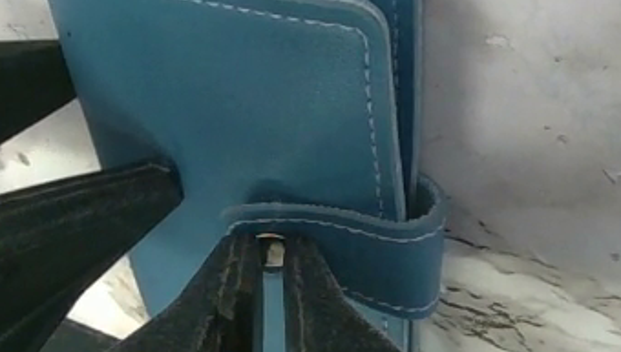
Input: Need depth of the surface at (28, 135) from the camera. Measure in centimetres.
Output: 21.4
Input: Need depth of the surface at (223, 334) from the camera. Measure in centimetres.
Output: 9.8
Input: Need depth of the strap @ (382, 248) from the camera. Measure in centimetres.
Output: 13.8
Input: Need depth of the card holder @ (254, 73) from the camera. Measure in centimetres.
Output: 13.0
Input: Need depth of the surface at (552, 48) from the camera. Measure in centimetres.
Output: 11.9
Input: Need depth of the surface at (168, 292) from the camera. Measure in centimetres.
Output: 19.3
